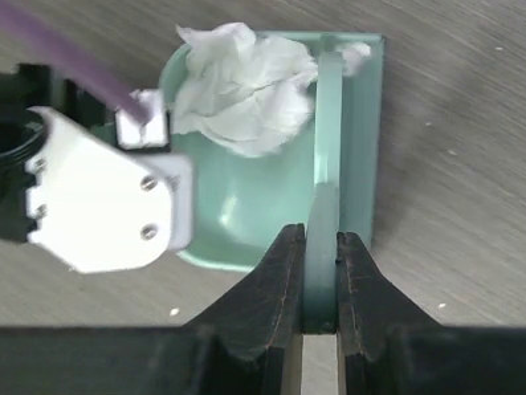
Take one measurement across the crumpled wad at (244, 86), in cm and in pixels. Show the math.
Physical size ≈ 7.1 cm
Edge pixels: (239, 153), (249, 29)
Size in pixels = √((249 - 239)² + (153 - 29)²) = 124 px
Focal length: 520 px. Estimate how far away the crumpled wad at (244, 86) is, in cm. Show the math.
Depth = focal length · physical size / size in pixels = 520 · 7.1 / 124 = 29.8 cm
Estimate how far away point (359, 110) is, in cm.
29.0
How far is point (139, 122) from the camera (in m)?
0.18
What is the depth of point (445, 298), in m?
0.31
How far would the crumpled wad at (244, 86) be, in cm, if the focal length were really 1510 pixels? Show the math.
Depth = focal length · physical size / size in pixels = 1510 · 7.1 / 124 = 86.5 cm
